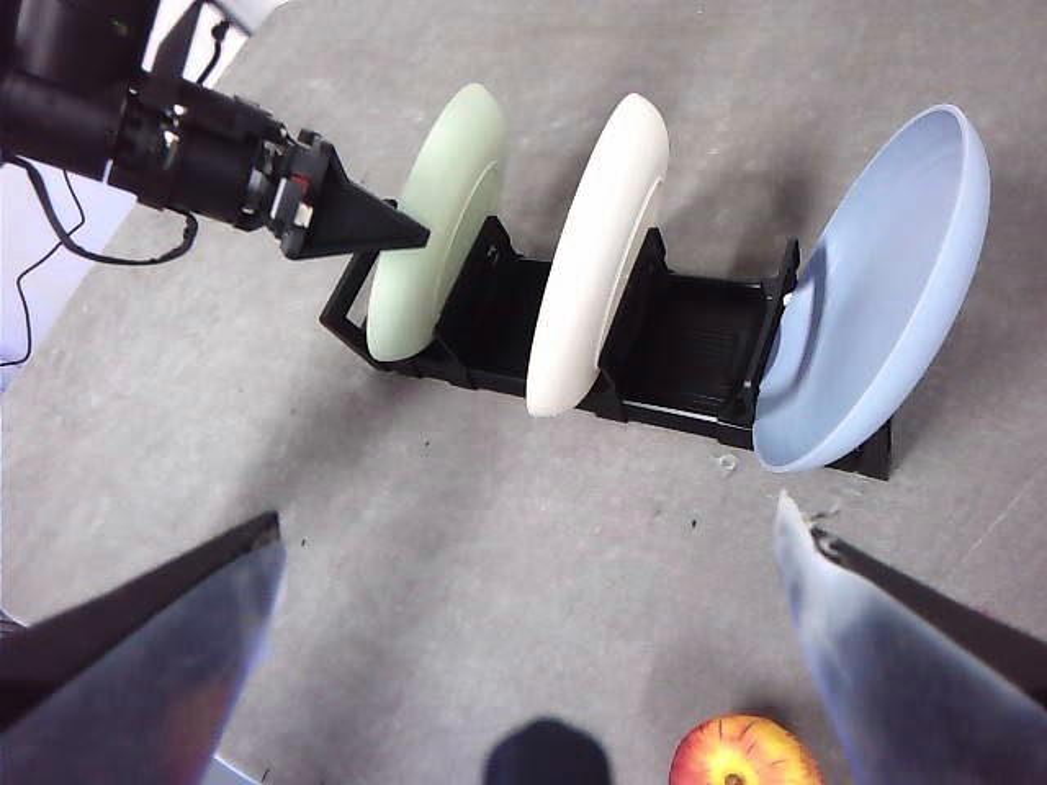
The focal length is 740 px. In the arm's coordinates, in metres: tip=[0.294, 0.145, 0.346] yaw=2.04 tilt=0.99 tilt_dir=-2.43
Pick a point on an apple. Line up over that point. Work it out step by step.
Apple: pixel (745, 758)
Spot straight below the gripper: (729, 740)
Error right in the picture ≈ 0.006 m
Error up in the picture ≈ -0.008 m
Picture right, in the arm's axes = (cos(yaw), sin(yaw)) = (cos(2.04), sin(2.04)) = (-0.452, 0.892)
Picture up, in the arm's axes = (-sin(yaw), cos(yaw)) = (-0.892, -0.452)
Move = error right × picture right + error up × picture up = 0.006 × (-0.452, 0.892) + (-0.008) × (-0.892, -0.452) = (0.004, 0.009) m
New position = tip + move = (0.294, 0.145) + (0.004, 0.009) = (0.298, 0.154) m
Length of the move = √(0.004² + 0.009²) = 0.010 m
Lined up before moving (within 0.02 m)? 0.010 < 0.02, so yes
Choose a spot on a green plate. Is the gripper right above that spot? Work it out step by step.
Green plate: pixel (439, 215)
Spot straight below the gripper: (729, 740)
Error right in the picture ≈ -0.120 m
Error up in the picture ≈ 0.277 m
Picture right, in the arm's axes = (cos(yaw), sin(yaw)) = (cos(2.04), sin(2.04)) = (-0.452, 0.892)
Picture up, in the arm's axes = (-sin(yaw), cos(yaw)) = (-0.892, -0.452)
Move = error right × picture right + error up × picture up = -0.120 × (-0.452, 0.892) + 0.277 × (-0.892, -0.452) = (-0.193, -0.232) m
New position = tip + move = (0.294, 0.145) + (-0.193, -0.232) = (0.101, -0.087) m
Length of the move = √((-0.193)² + (-0.232)²) = 0.302 m
Lined up (within 0.02 m)? 0.302 ≥ 0.02, so no
